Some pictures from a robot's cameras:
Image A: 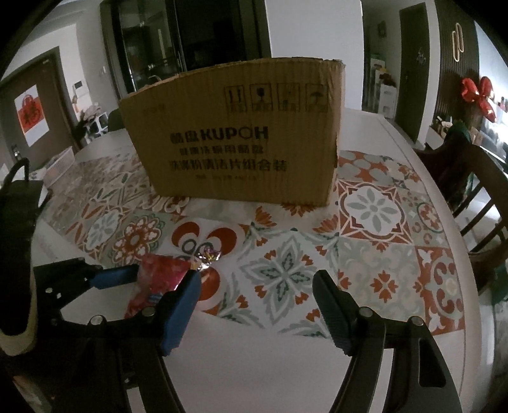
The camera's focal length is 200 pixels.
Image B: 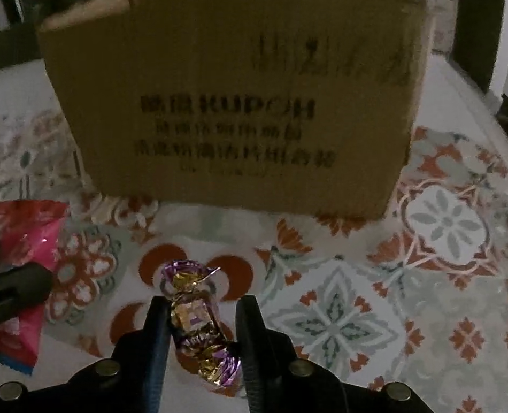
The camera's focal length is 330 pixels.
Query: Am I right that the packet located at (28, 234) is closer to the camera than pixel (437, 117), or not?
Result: Yes.
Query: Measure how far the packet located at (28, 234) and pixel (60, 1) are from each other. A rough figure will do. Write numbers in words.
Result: One hundred eighty-six centimetres.
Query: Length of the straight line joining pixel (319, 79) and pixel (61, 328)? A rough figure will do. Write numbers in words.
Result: Twenty-one centimetres.
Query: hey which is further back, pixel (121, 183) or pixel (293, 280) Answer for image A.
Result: Pixel (121, 183).
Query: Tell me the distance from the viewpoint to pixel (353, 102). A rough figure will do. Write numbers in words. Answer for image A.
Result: One hundred two centimetres.
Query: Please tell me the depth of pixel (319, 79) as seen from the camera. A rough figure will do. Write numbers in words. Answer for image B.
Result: Sixteen centimetres.
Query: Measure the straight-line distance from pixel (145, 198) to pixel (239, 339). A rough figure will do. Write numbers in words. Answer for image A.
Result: Twenty-four centimetres.
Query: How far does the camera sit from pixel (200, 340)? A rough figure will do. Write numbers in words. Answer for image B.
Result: Ten centimetres.
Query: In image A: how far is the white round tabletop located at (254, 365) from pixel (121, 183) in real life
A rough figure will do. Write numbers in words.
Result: Thirty-seven centimetres.
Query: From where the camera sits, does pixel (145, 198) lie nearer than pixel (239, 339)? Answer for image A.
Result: No.
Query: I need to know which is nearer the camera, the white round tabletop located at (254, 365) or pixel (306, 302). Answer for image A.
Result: The white round tabletop located at (254, 365).
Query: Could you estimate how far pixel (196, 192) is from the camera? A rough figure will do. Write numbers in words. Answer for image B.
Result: Twenty-three centimetres.
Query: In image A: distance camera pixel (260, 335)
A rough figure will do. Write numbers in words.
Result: Thirteen centimetres.
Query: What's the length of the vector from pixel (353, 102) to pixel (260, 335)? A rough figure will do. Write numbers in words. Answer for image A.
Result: One hundred thirty-nine centimetres.
